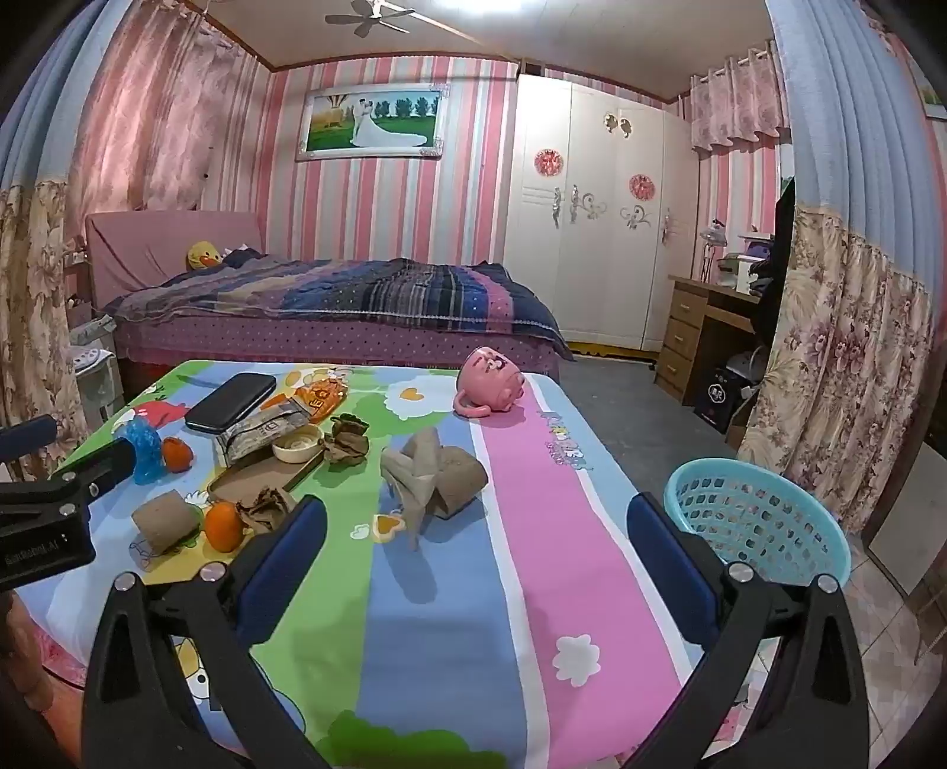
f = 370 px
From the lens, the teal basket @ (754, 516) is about 36.3 centimeters away.
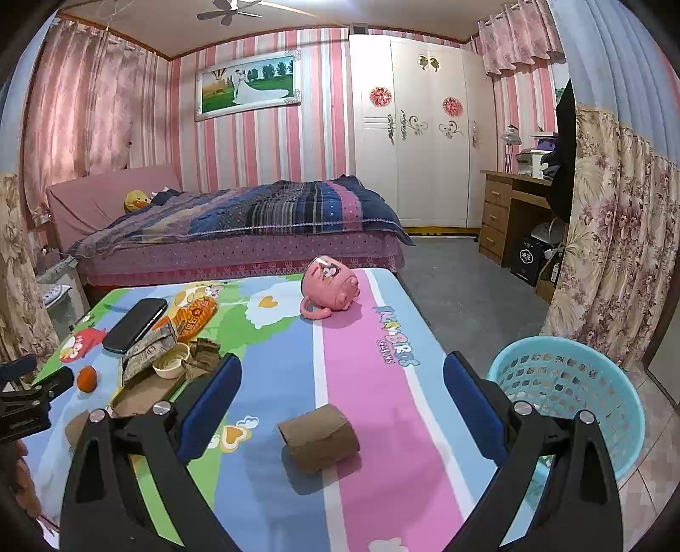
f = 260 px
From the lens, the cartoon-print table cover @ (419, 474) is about 17.0 centimeters away.
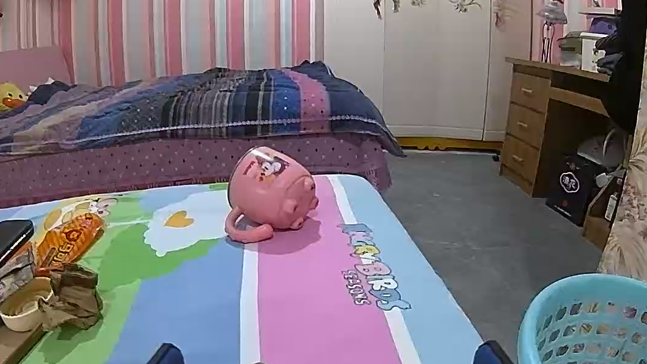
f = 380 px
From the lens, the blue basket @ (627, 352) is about 28.0 centimeters away.
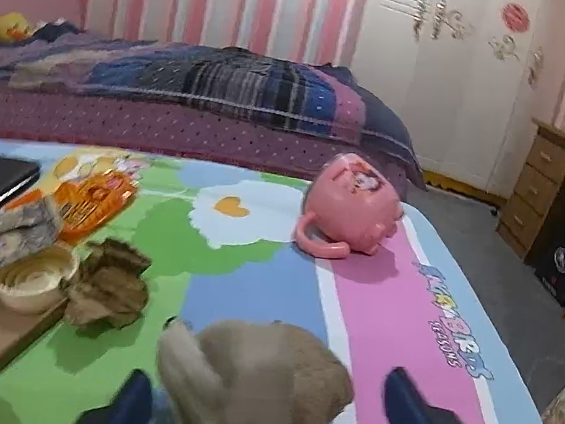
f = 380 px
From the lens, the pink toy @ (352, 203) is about 31.1 centimeters away.
